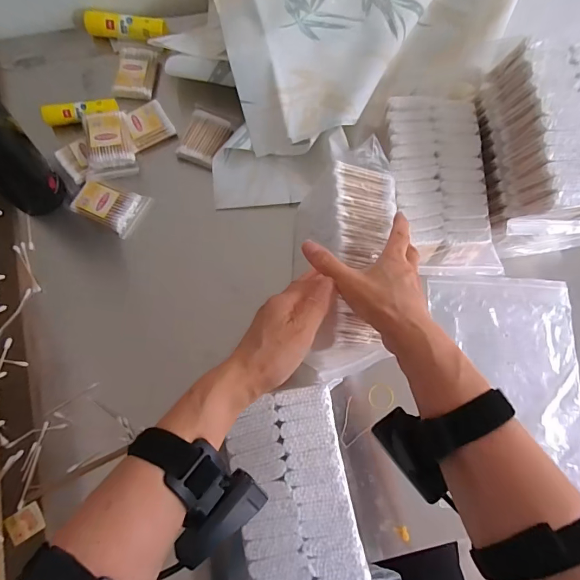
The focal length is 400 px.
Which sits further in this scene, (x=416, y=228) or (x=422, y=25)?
(x=422, y=25)

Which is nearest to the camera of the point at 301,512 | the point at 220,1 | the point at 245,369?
the point at 245,369

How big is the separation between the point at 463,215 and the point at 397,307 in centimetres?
22.9

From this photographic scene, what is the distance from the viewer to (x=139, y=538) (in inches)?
9.14

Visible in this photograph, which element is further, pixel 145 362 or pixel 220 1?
pixel 145 362

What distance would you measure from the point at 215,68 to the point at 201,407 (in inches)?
17.80

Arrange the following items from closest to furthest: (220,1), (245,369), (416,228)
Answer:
(245,369)
(416,228)
(220,1)

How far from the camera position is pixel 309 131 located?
19.96 inches

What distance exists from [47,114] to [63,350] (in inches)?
12.62

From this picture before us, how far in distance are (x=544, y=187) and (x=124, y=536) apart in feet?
1.576

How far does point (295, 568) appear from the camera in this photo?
37.7 cm

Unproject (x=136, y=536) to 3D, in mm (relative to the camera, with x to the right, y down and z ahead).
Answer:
(-90, 145, 231)

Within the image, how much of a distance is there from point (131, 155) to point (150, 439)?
39.5cm

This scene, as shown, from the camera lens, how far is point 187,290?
739 millimetres

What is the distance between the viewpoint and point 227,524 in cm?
28.1

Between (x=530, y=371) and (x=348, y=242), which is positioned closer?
(x=348, y=242)

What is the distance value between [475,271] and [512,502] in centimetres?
32.2

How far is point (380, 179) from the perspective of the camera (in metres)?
0.441

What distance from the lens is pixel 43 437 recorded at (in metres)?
0.464

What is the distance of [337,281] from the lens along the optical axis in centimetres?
33.9

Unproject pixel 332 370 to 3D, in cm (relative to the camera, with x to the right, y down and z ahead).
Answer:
(5.2, 9.8, 48.3)

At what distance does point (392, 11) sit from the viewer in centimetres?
52.1

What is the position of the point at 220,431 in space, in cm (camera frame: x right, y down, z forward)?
(-4.9, 10.1, 28.4)
